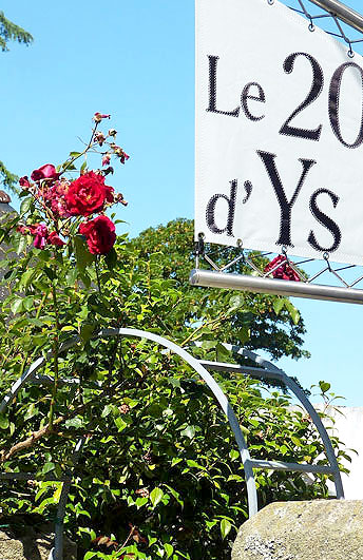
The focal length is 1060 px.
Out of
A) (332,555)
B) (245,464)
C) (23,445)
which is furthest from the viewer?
(23,445)

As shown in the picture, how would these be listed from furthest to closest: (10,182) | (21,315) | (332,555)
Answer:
1. (10,182)
2. (21,315)
3. (332,555)

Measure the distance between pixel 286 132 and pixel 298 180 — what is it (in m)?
0.14

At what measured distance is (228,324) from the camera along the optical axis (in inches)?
174

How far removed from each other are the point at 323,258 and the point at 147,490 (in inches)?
83.4

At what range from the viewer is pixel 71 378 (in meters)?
3.90

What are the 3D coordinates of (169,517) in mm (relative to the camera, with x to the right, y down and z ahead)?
(-58, 1125, 5032)

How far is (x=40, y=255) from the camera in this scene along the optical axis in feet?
11.3

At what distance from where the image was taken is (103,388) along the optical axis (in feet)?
12.5

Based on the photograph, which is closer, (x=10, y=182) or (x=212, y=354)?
(x=212, y=354)

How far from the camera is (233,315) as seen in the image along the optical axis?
13.8 feet

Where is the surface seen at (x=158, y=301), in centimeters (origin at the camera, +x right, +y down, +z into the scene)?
(-11, 10, 495)

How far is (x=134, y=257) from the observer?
18.0 feet

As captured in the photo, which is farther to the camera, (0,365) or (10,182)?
(10,182)

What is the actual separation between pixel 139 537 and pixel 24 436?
948 millimetres

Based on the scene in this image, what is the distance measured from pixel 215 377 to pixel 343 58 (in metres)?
2.90

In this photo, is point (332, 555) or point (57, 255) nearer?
point (332, 555)

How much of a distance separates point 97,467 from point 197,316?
845mm

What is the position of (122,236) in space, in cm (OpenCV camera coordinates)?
(-29, -21, 526)

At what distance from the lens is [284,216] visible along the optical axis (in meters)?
3.03

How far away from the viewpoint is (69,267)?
3536 millimetres

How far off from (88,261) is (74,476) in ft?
4.57

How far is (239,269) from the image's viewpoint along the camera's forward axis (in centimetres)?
1793
